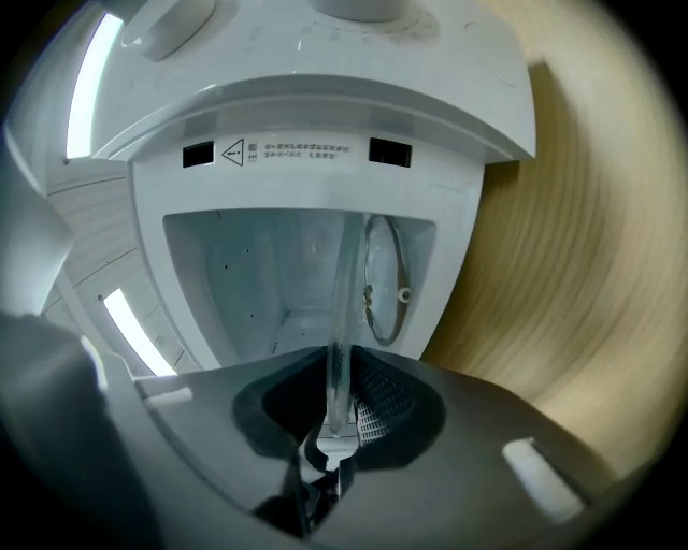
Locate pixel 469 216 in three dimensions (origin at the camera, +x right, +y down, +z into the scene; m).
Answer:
(0.075, -0.034, 0.081)

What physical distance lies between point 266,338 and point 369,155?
331 mm

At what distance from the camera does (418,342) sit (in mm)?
124

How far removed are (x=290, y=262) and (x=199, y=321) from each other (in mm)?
254

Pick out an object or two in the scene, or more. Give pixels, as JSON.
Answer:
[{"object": "roller ring", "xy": [381, 281]}, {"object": "turntable plate", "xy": [342, 306]}]

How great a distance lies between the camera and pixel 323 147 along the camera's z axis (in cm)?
6.2

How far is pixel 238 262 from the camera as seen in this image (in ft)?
0.687

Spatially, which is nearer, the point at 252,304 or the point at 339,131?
the point at 339,131

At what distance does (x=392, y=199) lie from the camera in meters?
0.075

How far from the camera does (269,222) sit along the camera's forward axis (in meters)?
0.290

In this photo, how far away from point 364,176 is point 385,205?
0.68 inches

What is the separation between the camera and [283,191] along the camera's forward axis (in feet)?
0.228

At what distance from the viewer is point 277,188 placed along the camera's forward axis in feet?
0.225

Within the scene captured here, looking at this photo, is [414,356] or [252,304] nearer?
[414,356]

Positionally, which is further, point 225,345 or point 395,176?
point 225,345

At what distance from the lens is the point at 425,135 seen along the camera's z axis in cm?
6.1

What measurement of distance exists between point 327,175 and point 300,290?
343 mm

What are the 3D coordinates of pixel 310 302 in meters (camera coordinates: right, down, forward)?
(-0.088, 0.075, 0.403)
